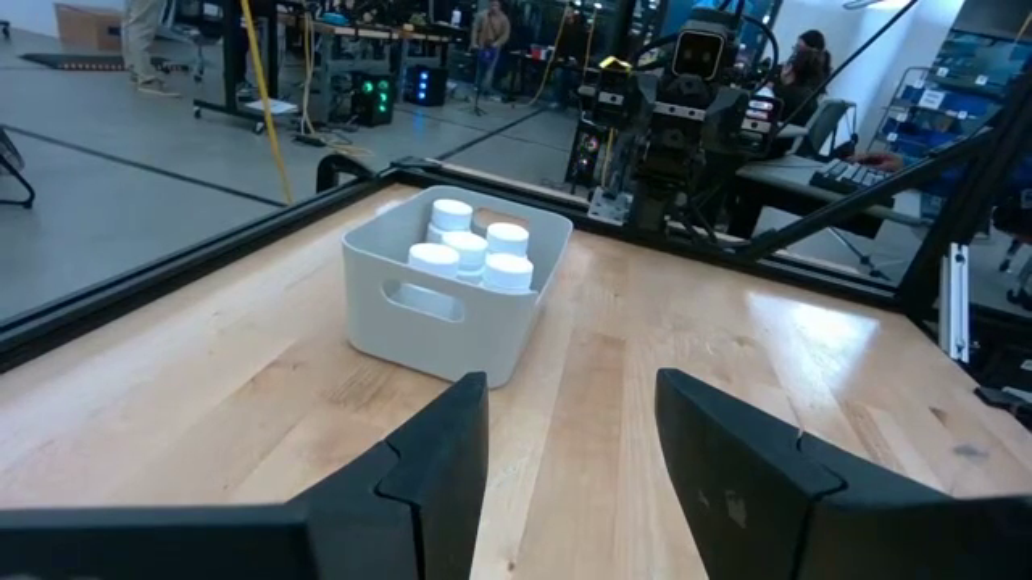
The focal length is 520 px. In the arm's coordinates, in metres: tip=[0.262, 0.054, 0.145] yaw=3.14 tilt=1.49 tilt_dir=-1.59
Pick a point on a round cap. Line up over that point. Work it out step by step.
Round cap: at (468, 242)
Where the gripper would land: below the picture
Error right in the picture: about -0.036 m
Error up in the picture: about 0.296 m
Picture right, in the arm's axes = (cos(yaw), sin(yaw)) = (cos(3.14), sin(3.14)) = (-1.000, 0.002)
Picture up, in the arm's axes = (-sin(yaw), cos(yaw)) = (-0.002, -1.000)
Move = error right * picture right + error up * picture up = -0.036 * (-1.000, 0.002) + 0.296 * (-0.002, -1.000) = (0.035, -0.296) m
Goal = tip + move = (0.262, 0.054) + (0.035, -0.296) = (0.297, -0.242) m
Distance to move = sqrt(0.035^2 + (-0.296)^2) = 0.298 m
Lined up already (within 0.02 m)? 0.298 >= 0.02, so no
